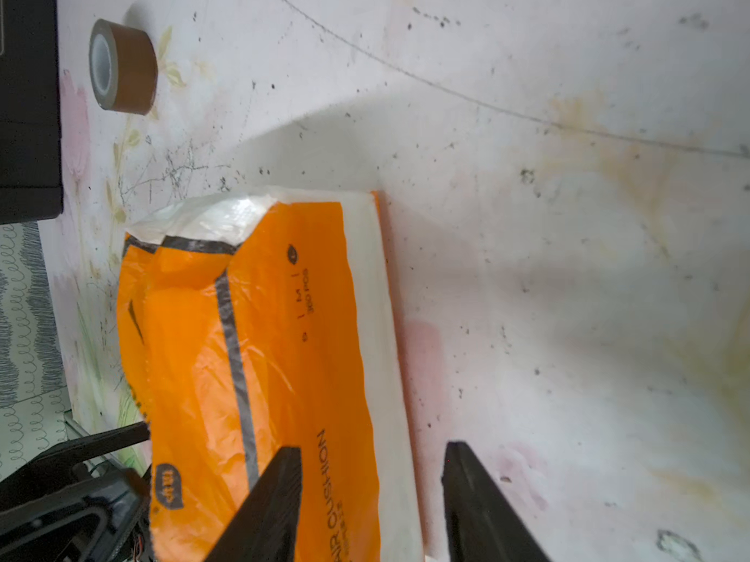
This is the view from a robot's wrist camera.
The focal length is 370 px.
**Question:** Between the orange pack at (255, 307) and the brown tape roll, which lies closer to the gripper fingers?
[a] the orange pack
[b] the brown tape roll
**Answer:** a

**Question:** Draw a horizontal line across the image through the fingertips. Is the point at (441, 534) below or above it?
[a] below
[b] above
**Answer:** a

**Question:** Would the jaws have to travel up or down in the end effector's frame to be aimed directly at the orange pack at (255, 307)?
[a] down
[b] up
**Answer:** b

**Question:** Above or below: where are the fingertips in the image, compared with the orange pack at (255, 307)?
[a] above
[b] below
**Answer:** b

